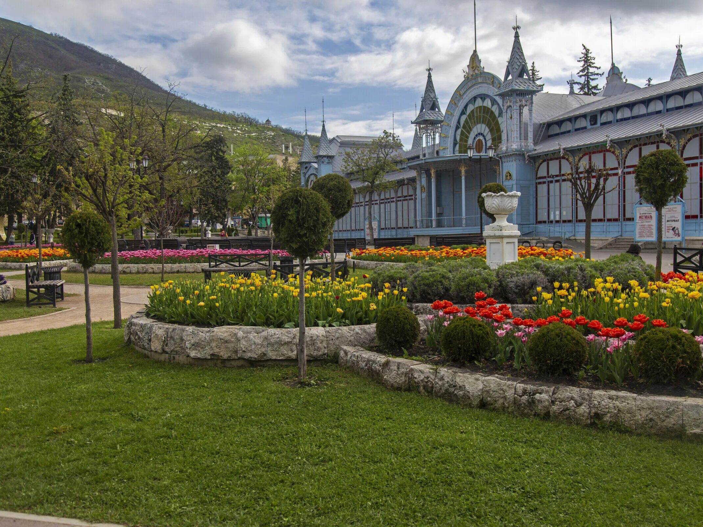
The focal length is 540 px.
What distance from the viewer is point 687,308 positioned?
616 cm

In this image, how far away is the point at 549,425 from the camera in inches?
177

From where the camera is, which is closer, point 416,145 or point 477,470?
point 477,470

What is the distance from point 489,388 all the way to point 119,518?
3.17 meters

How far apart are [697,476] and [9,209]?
47.2 m

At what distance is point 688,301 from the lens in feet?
20.9

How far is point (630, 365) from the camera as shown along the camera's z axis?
4836 millimetres

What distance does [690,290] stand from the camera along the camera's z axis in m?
6.95

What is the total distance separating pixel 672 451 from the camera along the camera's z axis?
3924 mm

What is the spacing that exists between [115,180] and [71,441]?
1127 cm

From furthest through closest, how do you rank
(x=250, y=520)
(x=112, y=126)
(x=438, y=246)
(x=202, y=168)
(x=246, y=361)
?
(x=202, y=168)
(x=112, y=126)
(x=438, y=246)
(x=246, y=361)
(x=250, y=520)

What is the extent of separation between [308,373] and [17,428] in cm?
288

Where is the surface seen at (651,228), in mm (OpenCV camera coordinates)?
(12337, -1457, 21775)

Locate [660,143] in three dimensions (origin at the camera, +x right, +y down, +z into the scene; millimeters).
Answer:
(14584, -5668, 24986)

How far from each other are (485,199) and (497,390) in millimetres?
6776

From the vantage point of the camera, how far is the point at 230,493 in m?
3.68

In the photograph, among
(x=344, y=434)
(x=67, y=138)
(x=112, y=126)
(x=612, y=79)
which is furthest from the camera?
(x=612, y=79)

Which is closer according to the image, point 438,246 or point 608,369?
point 608,369

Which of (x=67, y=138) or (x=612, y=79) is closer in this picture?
(x=67, y=138)

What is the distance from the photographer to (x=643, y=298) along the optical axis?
6.82 meters

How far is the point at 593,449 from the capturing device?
403 cm

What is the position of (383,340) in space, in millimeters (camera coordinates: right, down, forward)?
(387, 912, 6413)

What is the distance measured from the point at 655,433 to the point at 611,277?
385 centimetres
